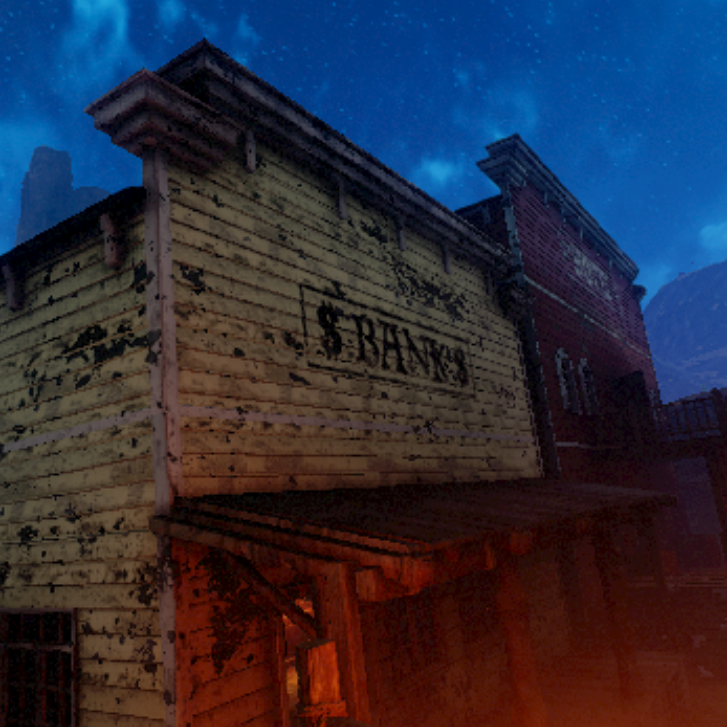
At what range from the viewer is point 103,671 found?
232 inches

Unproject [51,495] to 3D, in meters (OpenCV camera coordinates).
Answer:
(-3.18, 1.33, 6.61)

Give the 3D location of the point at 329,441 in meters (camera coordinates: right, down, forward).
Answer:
(-0.42, 0.90, 7.96)

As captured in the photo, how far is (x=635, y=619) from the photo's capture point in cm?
1517

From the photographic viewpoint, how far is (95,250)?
265 inches

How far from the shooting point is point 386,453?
29.5 ft

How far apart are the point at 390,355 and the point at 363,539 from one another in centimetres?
518

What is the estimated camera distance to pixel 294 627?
47.0 ft

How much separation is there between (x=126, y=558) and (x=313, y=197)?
16.6ft

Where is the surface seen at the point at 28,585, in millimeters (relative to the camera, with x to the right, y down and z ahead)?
(-3421, 2248, 6642)

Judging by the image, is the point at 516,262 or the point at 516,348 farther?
the point at 516,262

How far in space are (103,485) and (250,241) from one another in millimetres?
3039

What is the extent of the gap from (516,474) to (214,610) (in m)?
8.14

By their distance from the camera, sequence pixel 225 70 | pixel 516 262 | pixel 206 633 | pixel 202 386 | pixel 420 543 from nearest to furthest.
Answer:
pixel 420 543 → pixel 206 633 → pixel 202 386 → pixel 225 70 → pixel 516 262

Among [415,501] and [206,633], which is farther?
[415,501]

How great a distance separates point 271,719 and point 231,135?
19.1 ft

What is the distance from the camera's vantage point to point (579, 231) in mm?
22866

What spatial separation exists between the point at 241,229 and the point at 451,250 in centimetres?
589

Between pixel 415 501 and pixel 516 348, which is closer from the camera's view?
pixel 415 501

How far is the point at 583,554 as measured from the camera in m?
15.7

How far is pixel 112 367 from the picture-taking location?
6351 mm

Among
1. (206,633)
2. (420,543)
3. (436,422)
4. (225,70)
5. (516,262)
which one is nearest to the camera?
(420,543)

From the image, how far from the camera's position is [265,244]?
7.66 meters
